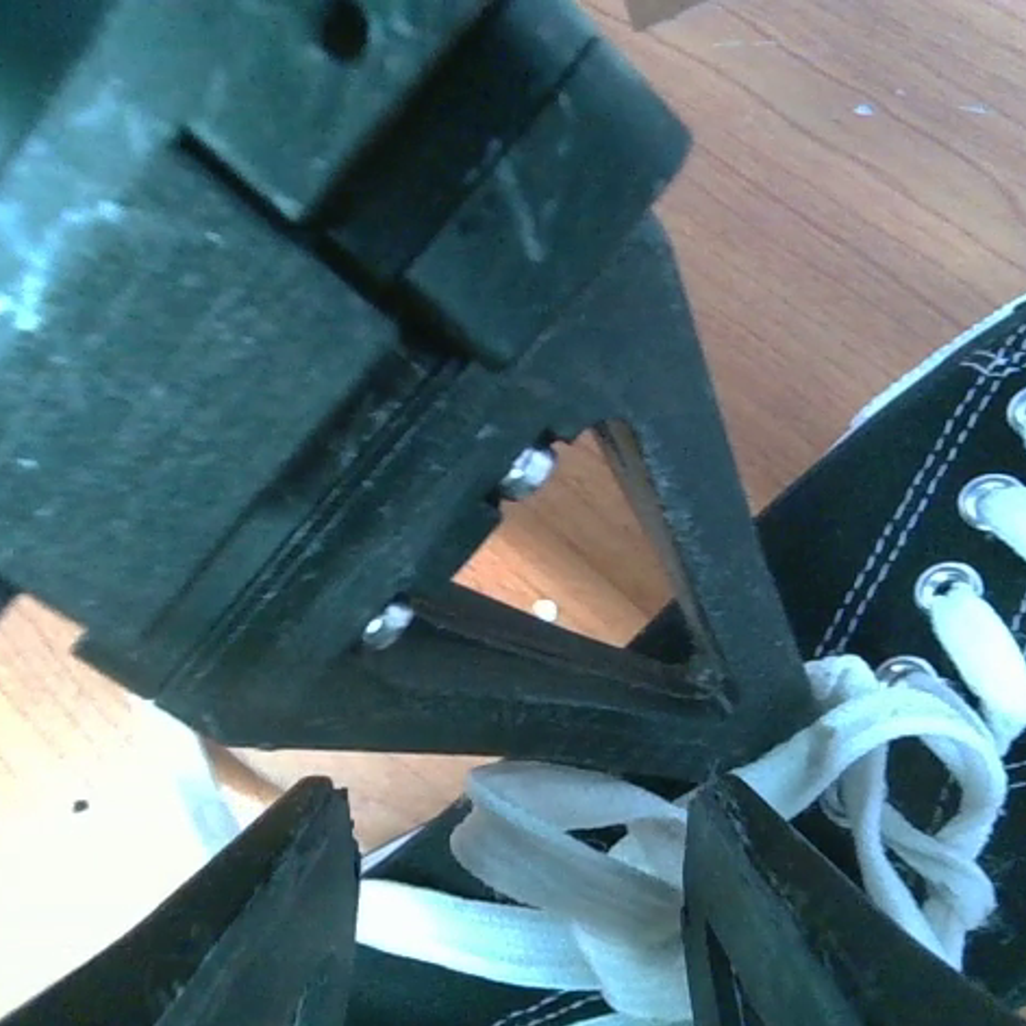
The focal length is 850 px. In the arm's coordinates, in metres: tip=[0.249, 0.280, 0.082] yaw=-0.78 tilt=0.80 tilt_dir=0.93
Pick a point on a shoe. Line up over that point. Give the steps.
Shoe: at (987, 559)
Spot straight below the gripper: (533, 822)
Gap right in the picture ≈ 0.066 m
Gap up in the picture ≈ 0.037 m
Picture right, in the arm's axes = (cos(yaw), sin(yaw)) = (cos(-0.78), sin(-0.78)) = (0.711, -0.703)
Picture up, in the arm's axes = (-sin(yaw), cos(yaw)) = (0.703, 0.711)
Move = gap right × picture right + gap up × picture up = 0.066 × (0.711, -0.703) + 0.037 × (0.703, 0.711) = (0.073, -0.020) m
Goal = tip + move = (0.249, 0.280) + (0.073, -0.020) = (0.322, 0.260) m
Distance to move = √(0.073² + (-0.020)²) = 0.076 m
Already lined up (within 0.02 m)? 0.076 ≥ 0.02, so no
